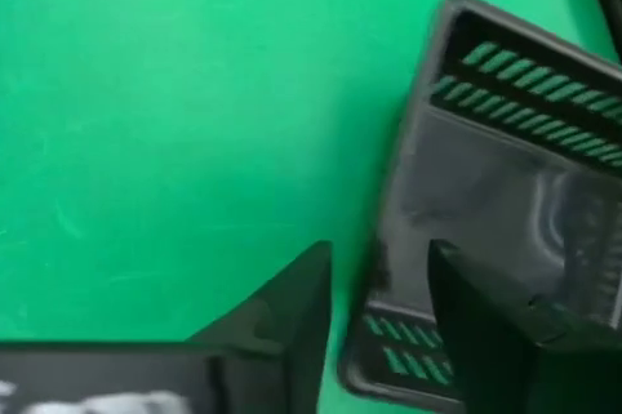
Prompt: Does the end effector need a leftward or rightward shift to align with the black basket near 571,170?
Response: My answer: right.

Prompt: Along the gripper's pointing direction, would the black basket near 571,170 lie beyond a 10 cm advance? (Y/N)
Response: N.

